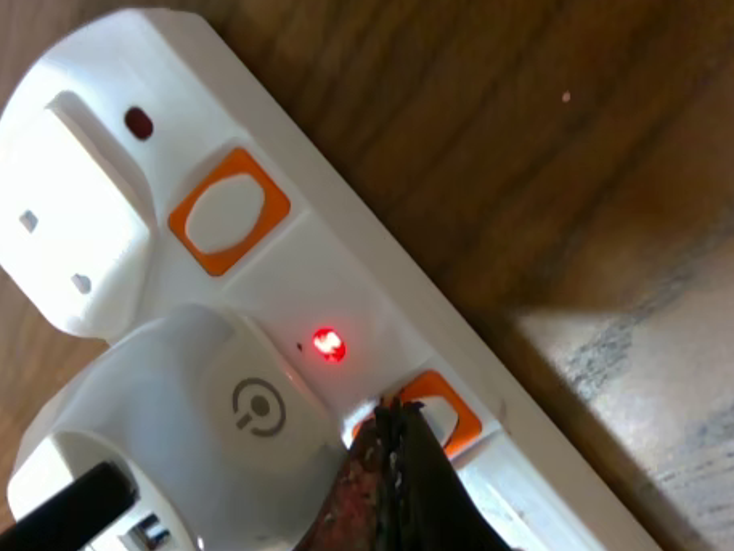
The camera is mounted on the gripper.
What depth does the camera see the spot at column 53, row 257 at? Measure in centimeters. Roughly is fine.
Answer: around 11cm
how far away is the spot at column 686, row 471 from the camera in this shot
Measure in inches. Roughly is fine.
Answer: around 4in
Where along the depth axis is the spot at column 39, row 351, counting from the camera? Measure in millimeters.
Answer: around 188mm
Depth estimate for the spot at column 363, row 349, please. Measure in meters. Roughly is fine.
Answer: around 0.10m
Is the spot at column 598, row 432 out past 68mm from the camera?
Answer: yes
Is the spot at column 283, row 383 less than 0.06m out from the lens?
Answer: no
